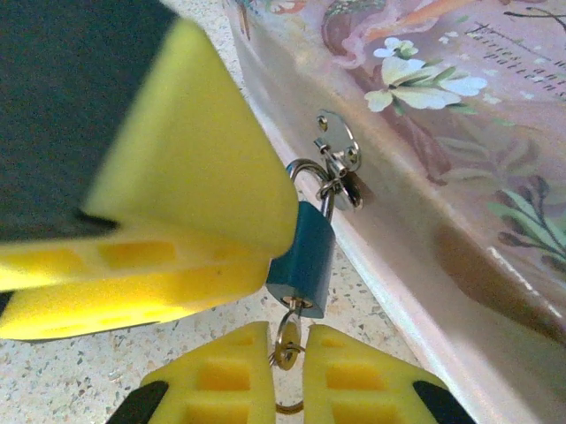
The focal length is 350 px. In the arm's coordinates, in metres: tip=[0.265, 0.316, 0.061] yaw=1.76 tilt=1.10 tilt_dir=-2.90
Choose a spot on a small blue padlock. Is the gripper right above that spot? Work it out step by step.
Small blue padlock: pixel (305, 258)
Spot straight below the gripper: (289, 344)
Offset right in the picture ≈ 0.006 m
Offset up in the picture ≈ 0.015 m
Picture right, in the arm's axes = (cos(yaw), sin(yaw)) = (cos(1.76), sin(1.76)) = (-0.188, 0.982)
Picture up, in the arm's axes = (-sin(yaw), cos(yaw)) = (-0.982, -0.188)
Move = offset right × picture right + offset up × picture up = 0.006 × (-0.188, 0.982) + 0.015 × (-0.982, -0.188) = (-0.016, 0.003) m
New position = tip + move = (0.265, 0.316) + (-0.016, 0.003) = (0.249, 0.319) m
Distance to move = √((-0.016)² + 0.003²) = 0.016 m
Lined up (within 0.02 m)? 0.016 < 0.02, so yes
